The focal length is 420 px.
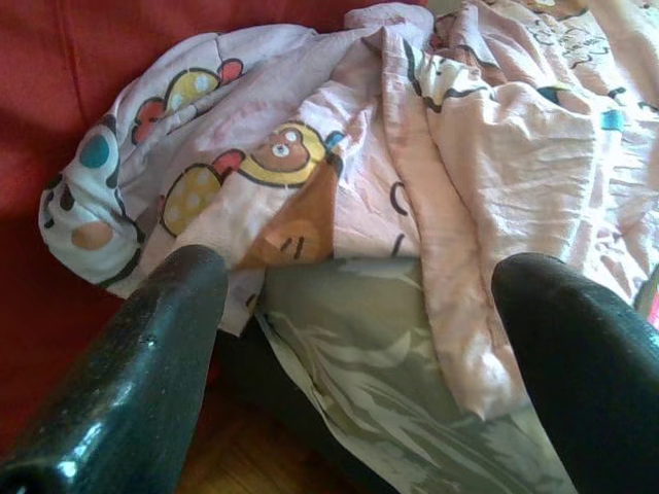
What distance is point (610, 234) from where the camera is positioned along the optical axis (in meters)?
0.36

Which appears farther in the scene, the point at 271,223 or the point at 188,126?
the point at 188,126

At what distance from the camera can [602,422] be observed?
66 millimetres

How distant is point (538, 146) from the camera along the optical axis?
33.8cm

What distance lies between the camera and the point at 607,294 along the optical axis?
7.4cm

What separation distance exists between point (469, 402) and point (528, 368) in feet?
0.77

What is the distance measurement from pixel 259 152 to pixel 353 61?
16.4cm

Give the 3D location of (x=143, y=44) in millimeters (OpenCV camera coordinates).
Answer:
(-165, -182, 371)

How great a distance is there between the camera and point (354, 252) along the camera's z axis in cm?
32.7

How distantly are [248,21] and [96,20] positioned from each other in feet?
0.61

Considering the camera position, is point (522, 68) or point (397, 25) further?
point (522, 68)

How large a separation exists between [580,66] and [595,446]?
0.71 m

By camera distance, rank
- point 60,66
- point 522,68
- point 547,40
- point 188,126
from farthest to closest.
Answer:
point 547,40
point 522,68
point 188,126
point 60,66

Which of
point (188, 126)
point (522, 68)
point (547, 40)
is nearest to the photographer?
point (188, 126)

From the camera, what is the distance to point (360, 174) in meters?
0.35

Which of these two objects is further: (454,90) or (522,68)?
(522,68)

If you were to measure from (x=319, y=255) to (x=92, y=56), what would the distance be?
0.24m

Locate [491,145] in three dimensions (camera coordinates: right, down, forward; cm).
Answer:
(13.5, -8.4, 34.2)

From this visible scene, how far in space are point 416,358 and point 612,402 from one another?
0.28 metres

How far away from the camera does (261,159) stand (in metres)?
0.34

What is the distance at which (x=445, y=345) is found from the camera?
0.31 metres

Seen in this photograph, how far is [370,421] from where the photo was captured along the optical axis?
16.02 inches

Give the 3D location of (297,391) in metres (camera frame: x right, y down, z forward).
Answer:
(-0.038, 0.177, 0.512)
